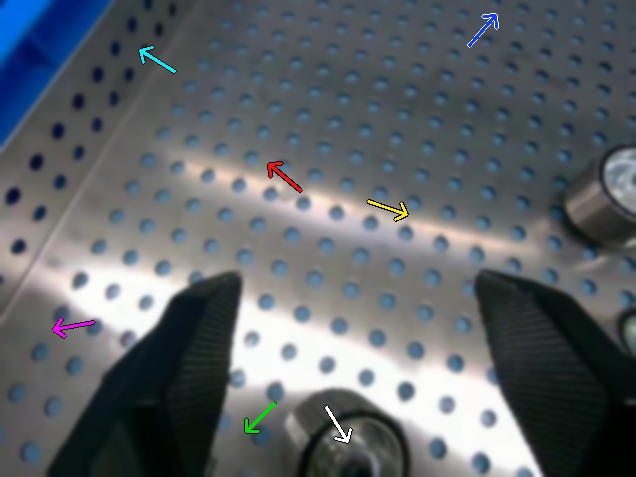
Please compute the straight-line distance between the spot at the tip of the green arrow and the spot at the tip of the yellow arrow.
0.132 m
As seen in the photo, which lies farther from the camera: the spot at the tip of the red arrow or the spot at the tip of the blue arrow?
the spot at the tip of the blue arrow
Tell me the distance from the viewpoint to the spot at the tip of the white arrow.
0.135 m
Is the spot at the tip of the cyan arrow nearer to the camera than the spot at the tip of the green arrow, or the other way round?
the spot at the tip of the green arrow
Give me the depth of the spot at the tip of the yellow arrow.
0.210 m
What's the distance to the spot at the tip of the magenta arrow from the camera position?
0.183 m
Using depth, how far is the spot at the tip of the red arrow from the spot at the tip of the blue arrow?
0.193 m
